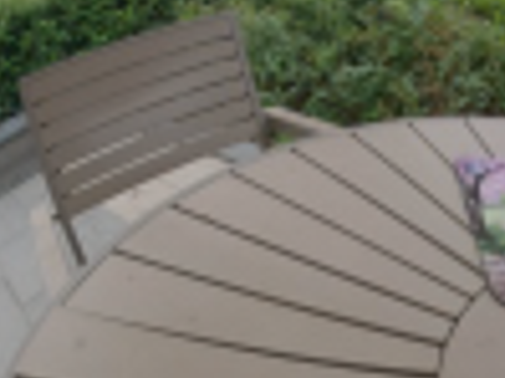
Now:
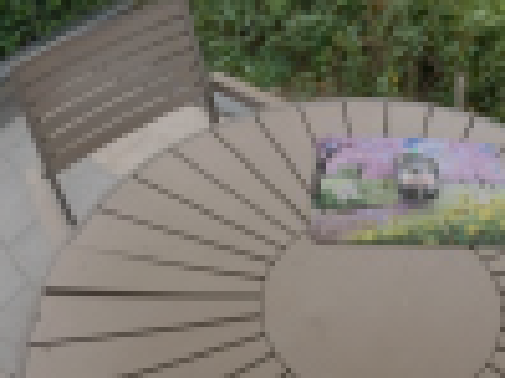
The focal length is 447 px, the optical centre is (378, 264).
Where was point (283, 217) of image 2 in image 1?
[439, 268]
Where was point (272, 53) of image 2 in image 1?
[319, 109]
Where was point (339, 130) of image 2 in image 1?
[475, 150]
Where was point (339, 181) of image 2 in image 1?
out of view
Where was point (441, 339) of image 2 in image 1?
out of view
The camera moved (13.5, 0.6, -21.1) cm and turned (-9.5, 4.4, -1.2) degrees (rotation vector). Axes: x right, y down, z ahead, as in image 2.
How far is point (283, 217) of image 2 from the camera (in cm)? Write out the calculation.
Match in image 1: (439, 268)
Lens distortion: small
Corrected for the turn = (439, 268) rotated by (9.5, -4.4, 1.2) degrees = (405, 194)
Disparity in x = 405 - 283 = 122 px
Pixels from centre = 405 - 378 = 27 px
Depth = (focal length · move right - pixels from centre · move ahead) / disparity = (447 · 13.5 - 27 · (-21.1)) / 122 = (6034.5 - (-569.7)) / 122 = 6604.2 / 122 = 54.1 cm
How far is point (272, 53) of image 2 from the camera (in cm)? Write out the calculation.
Match in image 1: (319, 109)
Lens distortion: too large to triangulate
Estimated depth ≈ 222.2 cm
